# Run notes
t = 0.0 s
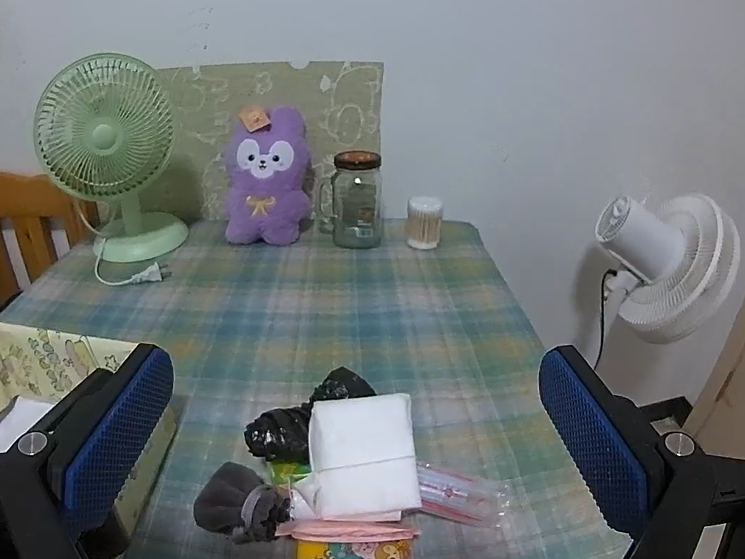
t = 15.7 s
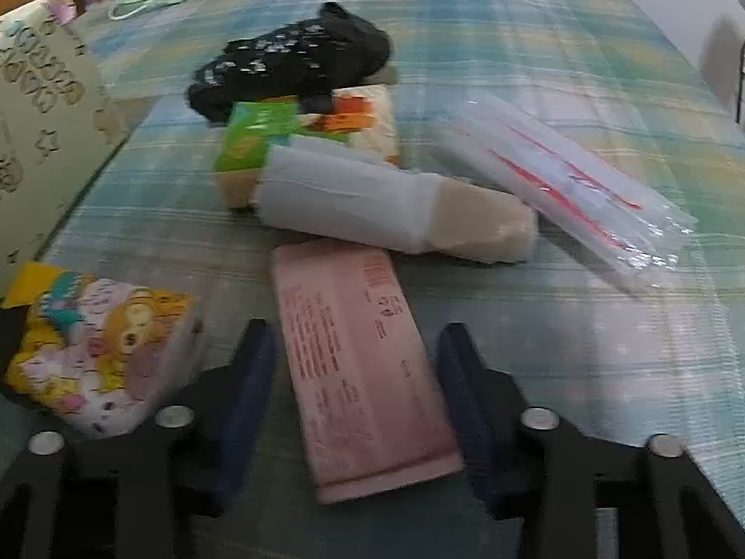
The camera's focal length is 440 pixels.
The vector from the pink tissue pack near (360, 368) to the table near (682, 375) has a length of 10.5 centimetres.
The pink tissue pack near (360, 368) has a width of 3.9 centimetres.
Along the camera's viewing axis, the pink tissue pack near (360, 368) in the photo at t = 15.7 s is 11.8 centimetres out.
